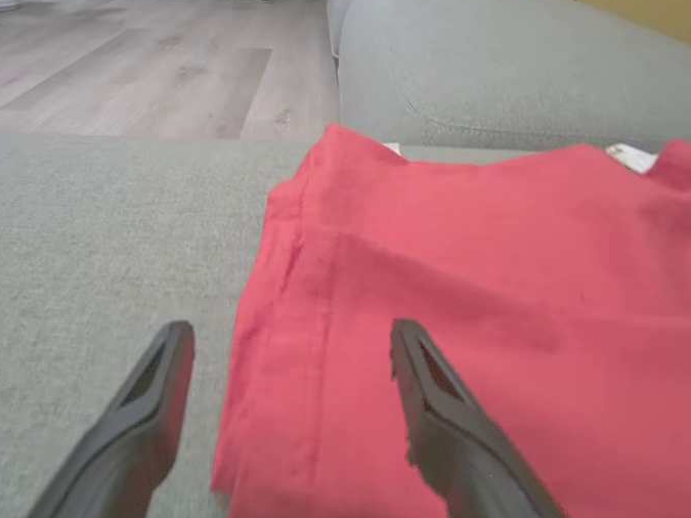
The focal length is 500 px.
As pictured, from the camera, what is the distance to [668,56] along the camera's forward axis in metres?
0.734

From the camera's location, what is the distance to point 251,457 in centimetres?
11.5

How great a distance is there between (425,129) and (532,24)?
44.1cm

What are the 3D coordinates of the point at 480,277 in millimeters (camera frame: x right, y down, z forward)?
(51, 8, 199)

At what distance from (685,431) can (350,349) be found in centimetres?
9.3

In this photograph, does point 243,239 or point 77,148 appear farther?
point 77,148

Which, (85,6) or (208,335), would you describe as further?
(85,6)

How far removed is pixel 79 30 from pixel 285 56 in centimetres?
101.7

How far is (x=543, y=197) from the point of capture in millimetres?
259

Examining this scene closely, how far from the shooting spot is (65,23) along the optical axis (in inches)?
93.20

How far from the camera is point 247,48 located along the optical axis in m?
2.119

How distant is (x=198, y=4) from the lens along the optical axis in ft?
9.754

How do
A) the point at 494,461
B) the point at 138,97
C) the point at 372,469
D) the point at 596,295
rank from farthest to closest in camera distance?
the point at 138,97, the point at 596,295, the point at 372,469, the point at 494,461

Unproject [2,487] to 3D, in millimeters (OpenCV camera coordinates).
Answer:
(-89, 60, 117)

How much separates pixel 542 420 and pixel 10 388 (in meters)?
0.156

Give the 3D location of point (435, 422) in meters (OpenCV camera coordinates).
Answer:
(0.014, 0.026, 0.080)

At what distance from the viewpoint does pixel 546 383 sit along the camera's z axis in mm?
151

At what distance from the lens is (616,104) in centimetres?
55.9

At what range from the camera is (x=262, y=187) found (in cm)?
26.5

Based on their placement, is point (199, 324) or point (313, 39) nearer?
point (199, 324)

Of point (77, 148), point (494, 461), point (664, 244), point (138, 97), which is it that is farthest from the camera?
point (138, 97)

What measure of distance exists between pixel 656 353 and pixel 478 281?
0.061 m

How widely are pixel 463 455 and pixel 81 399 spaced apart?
0.118 metres
